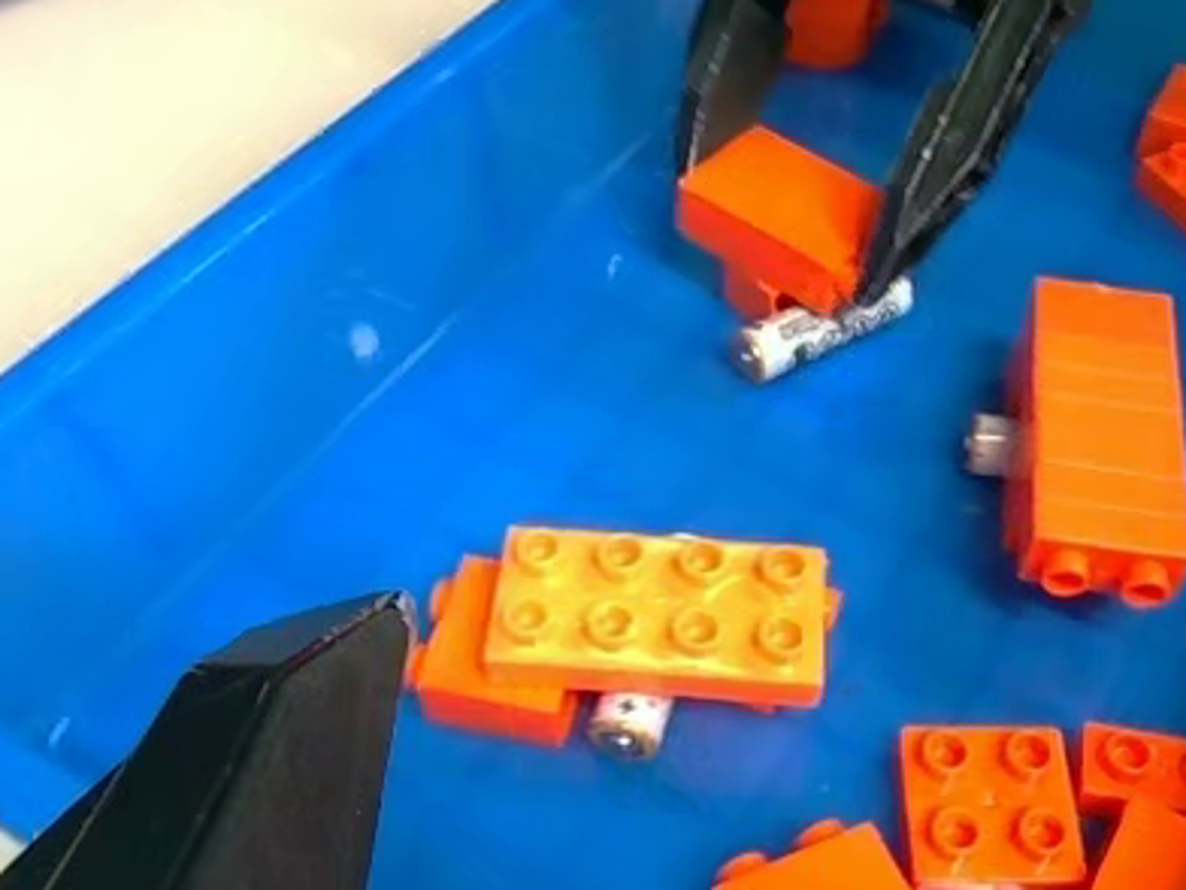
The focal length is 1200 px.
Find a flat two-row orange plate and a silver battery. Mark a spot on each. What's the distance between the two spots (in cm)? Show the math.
Flat two-row orange plate: at (651, 613), depth ≈ 21.3 cm
Silver battery: at (827, 331), depth ≈ 27.3 cm
Difference across the image ≈ 7.3 cm
Depth difference = 27.3 - 21.3 = 6.0 cm
Distance = sqrt(difference across the image^2 + depth difference^2) = sqrt(7.3^2 + 6.0^2) = 9.4 cm
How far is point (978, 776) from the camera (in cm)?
21.1
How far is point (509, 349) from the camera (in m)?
0.279
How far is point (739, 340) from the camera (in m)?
0.271
